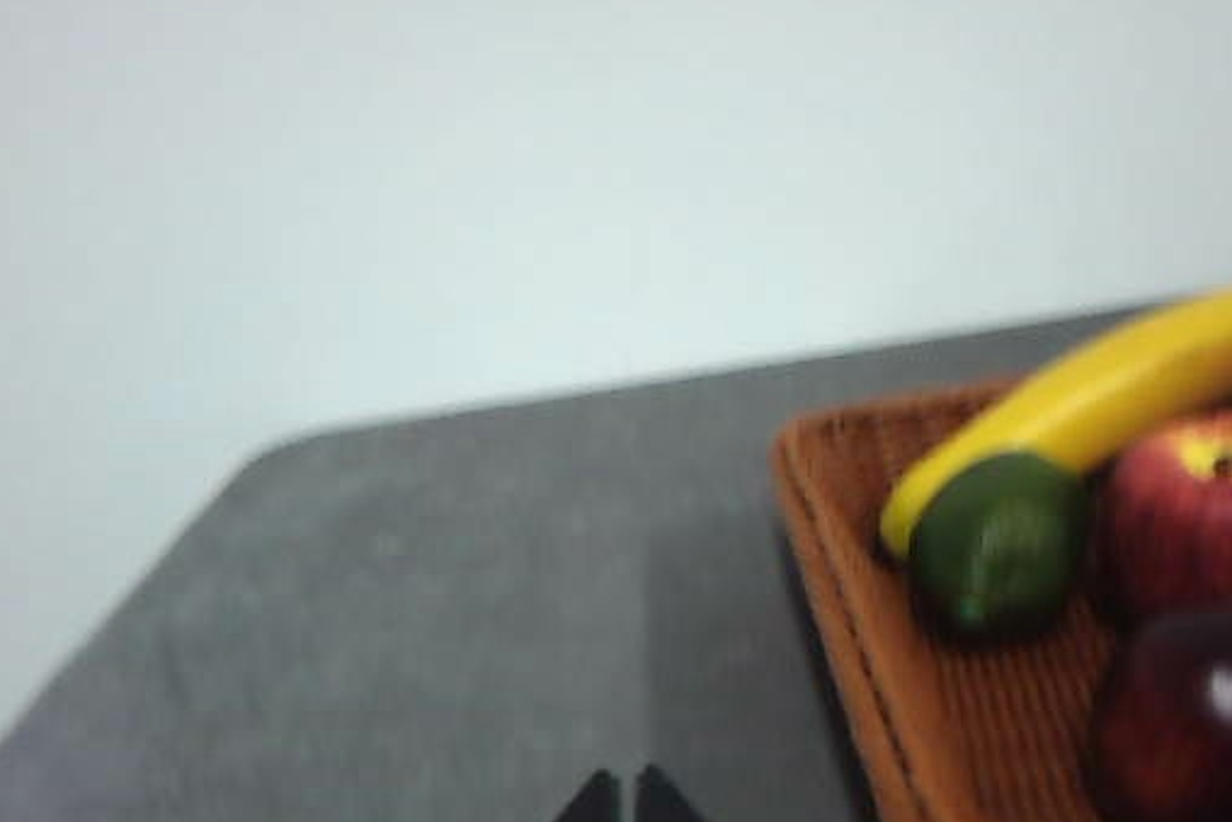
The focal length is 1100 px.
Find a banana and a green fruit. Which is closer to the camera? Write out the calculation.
Banana: pixel (1175, 360), depth: about 40.1 cm
Green fruit: pixel (995, 549), depth: about 35.2 cm
Comparison: 35.2 < 40.1
Closer to the camera: green fruit
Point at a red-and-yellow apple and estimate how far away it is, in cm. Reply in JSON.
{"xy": [1228, 505], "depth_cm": 31.7}
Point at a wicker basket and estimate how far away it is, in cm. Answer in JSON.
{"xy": [968, 735], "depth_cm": 33.9}
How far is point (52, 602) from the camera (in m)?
0.79
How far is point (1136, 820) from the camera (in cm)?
27.2
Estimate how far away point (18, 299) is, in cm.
70.4
